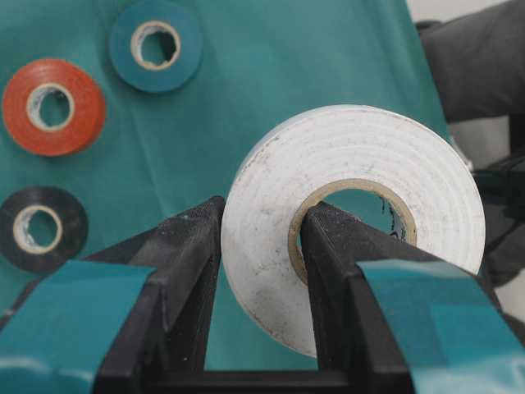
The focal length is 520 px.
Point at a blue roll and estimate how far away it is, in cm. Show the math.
Pixel: (150, 16)
Endpoints: (110, 46), (202, 46)
Size in pixels = 202 - 110 = 92 px
Physical size ≈ 7.2 cm
Distance = focal length · physical size / size in pixels = 520 · 7.2 / 92 = 40.7 cm
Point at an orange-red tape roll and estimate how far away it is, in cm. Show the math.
Pixel: (41, 77)
Endpoints: (53, 59), (53, 155)
Size in pixels = 155 - 59 = 96 px
Physical size ≈ 7.5 cm
Distance = focal length · physical size / size in pixels = 520 · 7.5 / 96 = 40.6 cm
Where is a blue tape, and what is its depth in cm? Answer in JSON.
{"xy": [458, 346], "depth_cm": 7.5}
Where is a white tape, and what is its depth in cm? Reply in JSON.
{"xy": [347, 147], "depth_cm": 14.0}
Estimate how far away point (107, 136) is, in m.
0.427
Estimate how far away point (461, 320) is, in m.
0.083
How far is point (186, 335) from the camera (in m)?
0.120
